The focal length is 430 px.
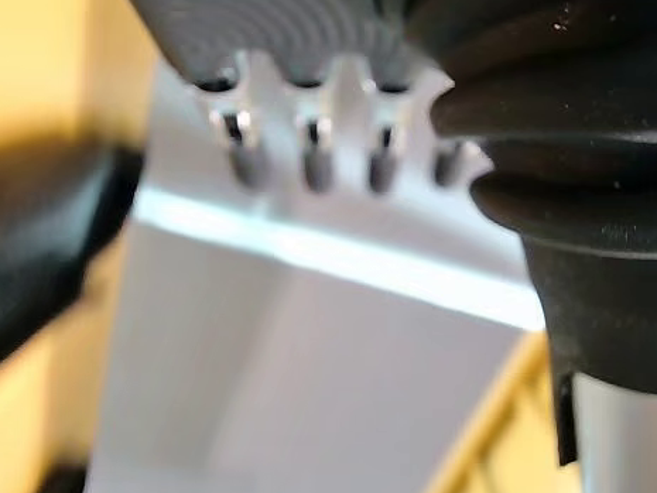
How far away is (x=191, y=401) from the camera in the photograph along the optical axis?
0.980 metres

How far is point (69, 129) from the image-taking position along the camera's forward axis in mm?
359

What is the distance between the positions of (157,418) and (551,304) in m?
1.106

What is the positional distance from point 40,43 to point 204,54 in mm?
256

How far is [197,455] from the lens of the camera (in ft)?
3.409

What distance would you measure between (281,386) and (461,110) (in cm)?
96.5

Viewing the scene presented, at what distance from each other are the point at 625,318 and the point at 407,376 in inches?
37.07

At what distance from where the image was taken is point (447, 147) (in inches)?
5.28

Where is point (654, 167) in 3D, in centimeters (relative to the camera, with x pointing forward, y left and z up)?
(5.3, -4.0, 1.0)

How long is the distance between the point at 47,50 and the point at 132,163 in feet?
0.585

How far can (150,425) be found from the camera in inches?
39.71

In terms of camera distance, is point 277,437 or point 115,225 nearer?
point 115,225

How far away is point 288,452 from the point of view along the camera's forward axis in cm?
103.0

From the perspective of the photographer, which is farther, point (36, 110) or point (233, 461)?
point (233, 461)

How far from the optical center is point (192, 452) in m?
1.037

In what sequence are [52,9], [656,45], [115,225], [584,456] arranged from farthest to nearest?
1. [115,225]
2. [52,9]
3. [584,456]
4. [656,45]

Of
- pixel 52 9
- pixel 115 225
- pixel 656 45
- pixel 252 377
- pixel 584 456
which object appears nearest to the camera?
pixel 656 45

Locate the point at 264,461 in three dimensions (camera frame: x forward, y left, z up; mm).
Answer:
(1041, 160, -538)

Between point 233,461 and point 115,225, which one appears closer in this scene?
point 115,225

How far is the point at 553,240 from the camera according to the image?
61 mm

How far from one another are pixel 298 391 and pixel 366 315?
0.824 ft

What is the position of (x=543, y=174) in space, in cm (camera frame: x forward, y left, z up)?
(6.3, -3.1, 1.0)

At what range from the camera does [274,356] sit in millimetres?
935
